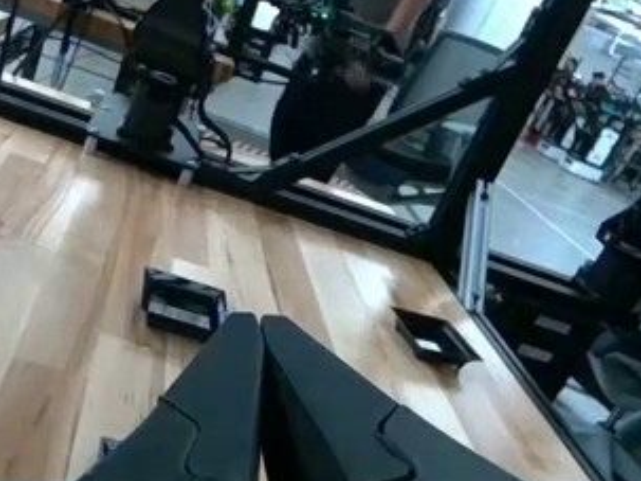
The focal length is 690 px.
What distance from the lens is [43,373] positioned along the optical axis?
14.44 inches

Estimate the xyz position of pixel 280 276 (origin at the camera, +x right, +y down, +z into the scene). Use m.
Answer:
(-0.039, 0.033, 0.634)

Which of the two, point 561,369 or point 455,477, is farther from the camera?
point 561,369

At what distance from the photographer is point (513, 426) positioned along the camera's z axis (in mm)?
559

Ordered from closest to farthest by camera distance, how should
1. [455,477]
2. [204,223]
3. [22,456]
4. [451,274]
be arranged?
[455,477] < [22,456] < [204,223] < [451,274]

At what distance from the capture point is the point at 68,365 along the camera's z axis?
0.383 meters

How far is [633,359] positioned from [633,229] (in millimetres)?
1791

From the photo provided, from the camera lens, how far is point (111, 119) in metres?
0.785

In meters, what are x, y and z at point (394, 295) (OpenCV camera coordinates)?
(0.071, 0.055, 0.712)

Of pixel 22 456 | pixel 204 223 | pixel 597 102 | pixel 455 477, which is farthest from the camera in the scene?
pixel 597 102

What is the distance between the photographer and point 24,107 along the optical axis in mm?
737

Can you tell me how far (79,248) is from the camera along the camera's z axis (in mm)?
514

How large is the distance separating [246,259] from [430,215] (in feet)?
1.181

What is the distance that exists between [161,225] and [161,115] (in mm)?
174

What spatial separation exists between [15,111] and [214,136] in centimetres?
24.3

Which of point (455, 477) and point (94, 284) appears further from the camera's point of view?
point (94, 284)

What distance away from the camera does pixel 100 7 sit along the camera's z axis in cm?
204.0

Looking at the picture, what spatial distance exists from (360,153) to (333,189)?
95 millimetres

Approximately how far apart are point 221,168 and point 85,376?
0.445 meters

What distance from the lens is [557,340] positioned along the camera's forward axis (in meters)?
0.987

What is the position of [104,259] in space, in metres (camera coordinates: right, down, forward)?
(-0.168, 0.015, 0.517)

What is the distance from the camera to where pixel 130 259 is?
53.6 cm

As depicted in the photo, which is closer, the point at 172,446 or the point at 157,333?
the point at 172,446
